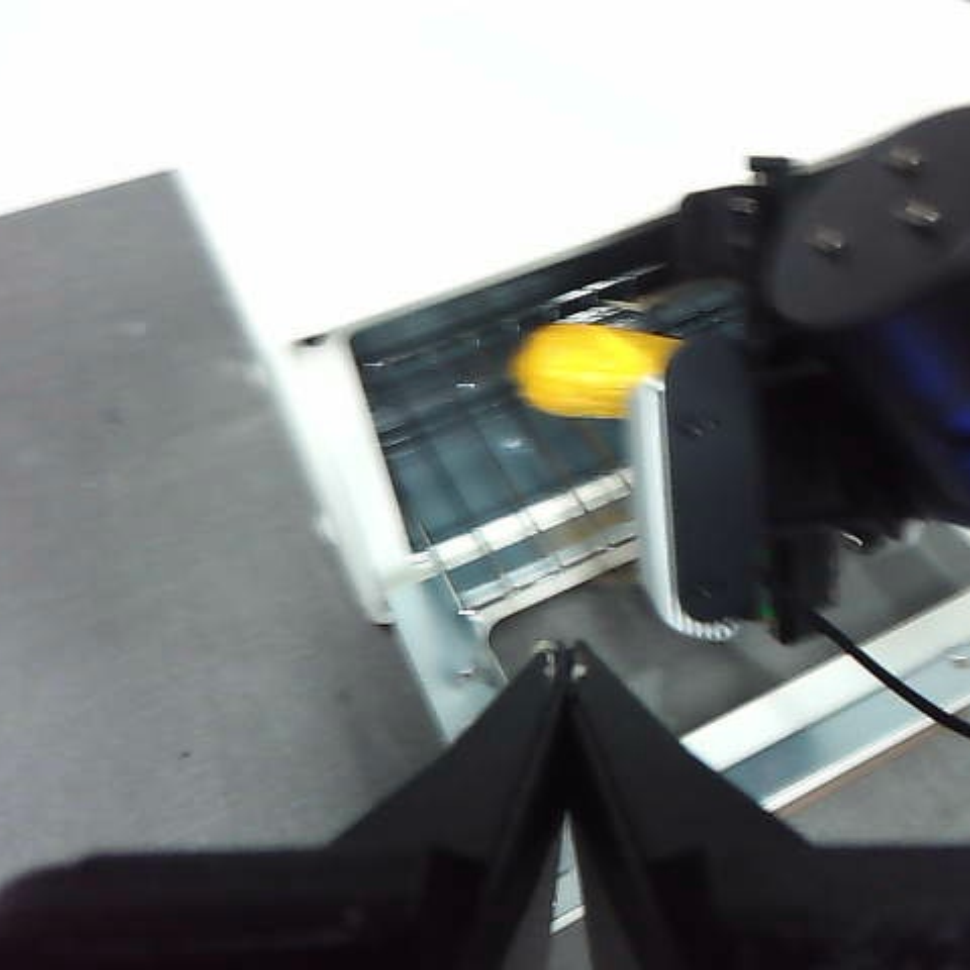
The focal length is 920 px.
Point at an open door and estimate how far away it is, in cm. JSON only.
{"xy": [916, 677], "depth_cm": 38.2}
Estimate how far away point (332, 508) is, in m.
0.36
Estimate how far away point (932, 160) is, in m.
0.19
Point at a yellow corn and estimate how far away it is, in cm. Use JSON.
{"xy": [593, 370], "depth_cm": 39.7}
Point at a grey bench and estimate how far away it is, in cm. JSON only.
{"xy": [85, 463], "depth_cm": 53.6}
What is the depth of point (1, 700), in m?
0.44
